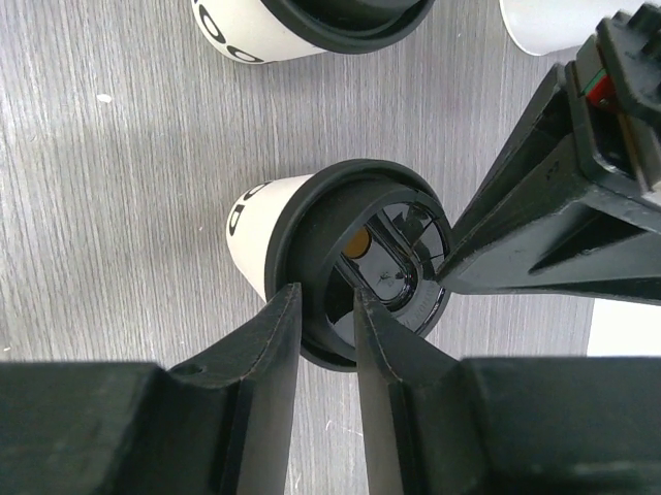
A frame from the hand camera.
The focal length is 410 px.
What is the distance between the camera and pixel (170, 237)?
a: 230 mm
b: 551 mm
c: 356 mm

a: 230 mm

Kindly provide the distance between pixel (138, 169) and pixel (135, 59).
a: 110 mm
b: 56 mm
c: 219 mm

b: 56 mm

From where this photo was taken, how far away is pixel (253, 90)?
a: 446 mm
b: 237 mm

b: 237 mm

